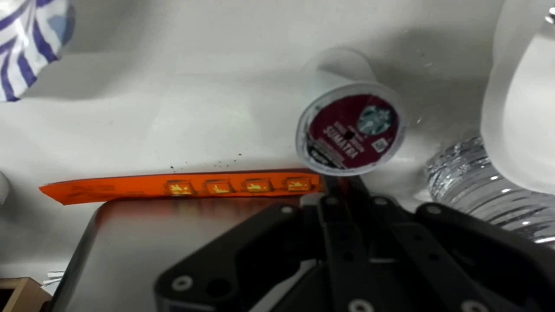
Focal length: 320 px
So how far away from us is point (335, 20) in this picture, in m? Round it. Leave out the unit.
0.14
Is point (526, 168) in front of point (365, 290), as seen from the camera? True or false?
False.
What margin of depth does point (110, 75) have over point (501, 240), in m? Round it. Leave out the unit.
0.06
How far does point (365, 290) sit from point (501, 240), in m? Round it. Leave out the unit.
0.06
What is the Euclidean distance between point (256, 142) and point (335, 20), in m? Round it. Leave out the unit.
0.09
